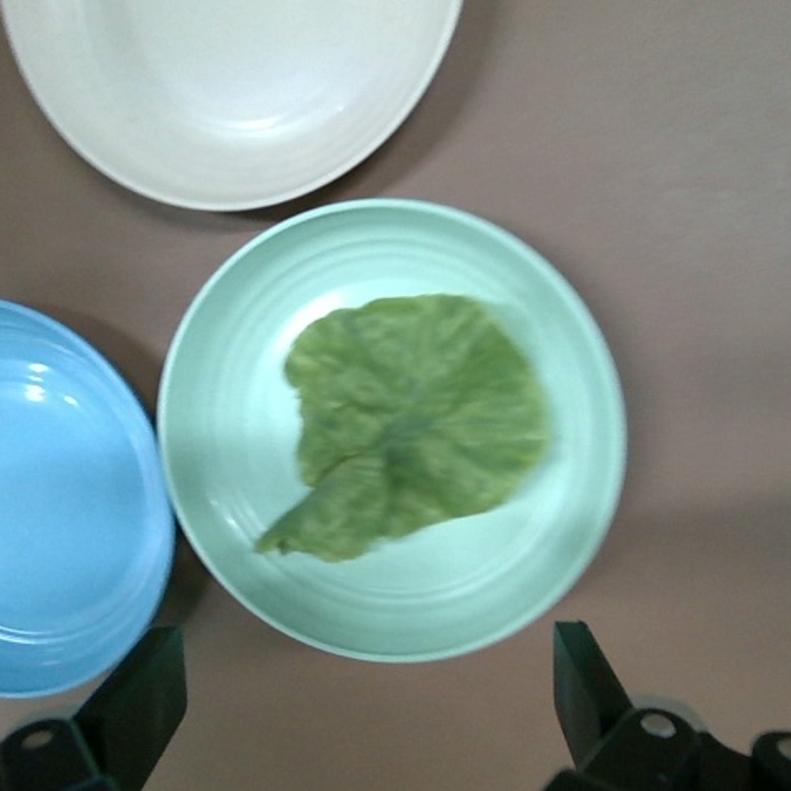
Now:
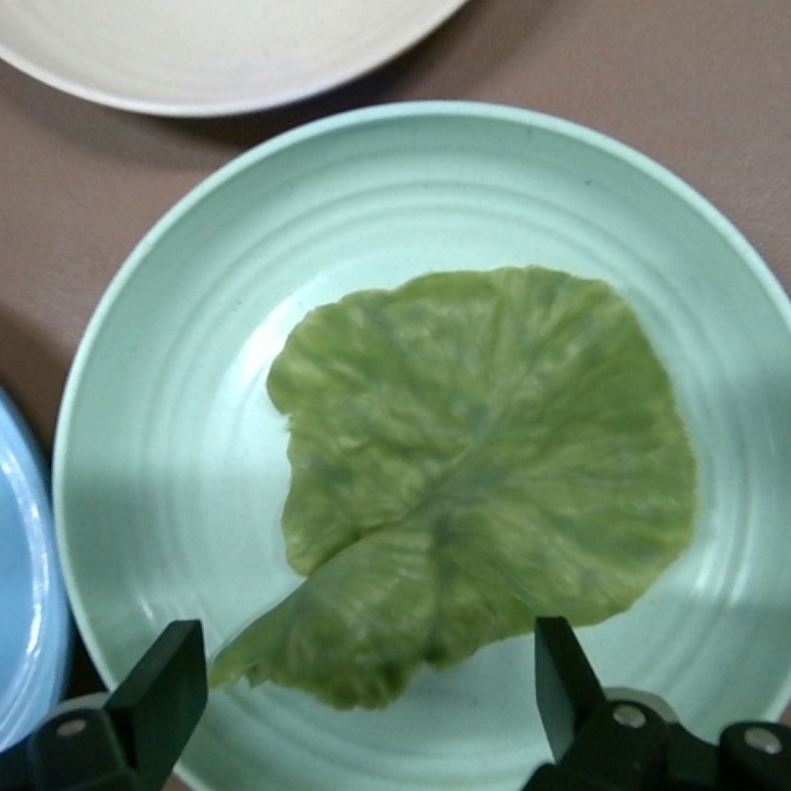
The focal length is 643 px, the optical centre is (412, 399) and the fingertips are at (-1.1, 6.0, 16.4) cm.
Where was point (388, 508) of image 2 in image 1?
[360, 444]
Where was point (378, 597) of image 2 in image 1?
[352, 496]
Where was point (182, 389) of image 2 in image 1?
[231, 374]
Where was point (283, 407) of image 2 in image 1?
[294, 383]
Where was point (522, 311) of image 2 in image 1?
[435, 322]
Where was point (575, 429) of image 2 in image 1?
[475, 392]
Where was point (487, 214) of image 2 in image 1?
[414, 259]
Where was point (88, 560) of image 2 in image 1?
[182, 481]
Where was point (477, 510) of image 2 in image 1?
[412, 444]
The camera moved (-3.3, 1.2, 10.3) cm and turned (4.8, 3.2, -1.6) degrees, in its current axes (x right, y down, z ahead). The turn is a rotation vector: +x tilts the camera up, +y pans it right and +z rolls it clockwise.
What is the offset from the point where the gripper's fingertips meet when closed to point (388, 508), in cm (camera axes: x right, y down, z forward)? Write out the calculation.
Match in image 1: (360, 444)
Lens distortion: small
Corrected for the turn = (360, 444) rotated by (-4.8, -3.2, 1.6) degrees = (321, 497)
Shift in x = 321 - 388 = -67 px
Pixels from centre = 321 - 412 = -91 px
Depth = (focal length · move right - pixels from centre · move ahead) / shift = (643 · (-3.3) - (-91) · 10.3) / (-67) = (-2121.9 - (-937.3)) / (-67) = -1184.6 / (-67) = 17.7 cm
Right of the camera = (x - centre x) · depth / focal length = (388 - 412) · 17.7 / 643 = -0.7 cm
Down from the camera = (y - centre y) · depth / focal length = (508 - 399) · 17.7 / 643 = 3.0 cm
From the fingertips = (right, down, depth) - fingertips = (-0.7, 3.0, 17.7) - (-1.1, 6.0, 16.4) = (0.4, -3.0, 1.3) cm
Is that point where the fingertips would close? no
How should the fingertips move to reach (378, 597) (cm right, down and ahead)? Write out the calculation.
Match in image 1: (352, 496)
Lens distortion: small
Corrected for the turn = (352, 496) rotated by (-4.8, -3.2, 1.6) degrees = (311, 551)
Shift in x = 311 - 378 = -67 px
Pixels from centre = 311 - 412 = -101 px
Depth = (focal length · move right - pixels from centre · move ahead) / shift = (643 · (-3.3) - (-101) · 10.3) / (-67) = (-2121.9 - (-1040.3)) / (-67) = -1081.6 / (-67) = 16.1 cm
Right of the camera = (x - centre x) · depth / focal length = (378 - 412) · 16.1 / 643 = -0.9 cm
Down from the camera = (y - centre y) · depth / focal length = (597 - 399) · 16.1 / 643 = 5.0 cm
From the fingertips = (right, down, depth) - fingertips = (-0.9, 5.0, 16.1) - (-1.1, 6.0, 16.4) = (0.2, -1.0, -0.3) cm
Is that point where the fingertips would close? maybe
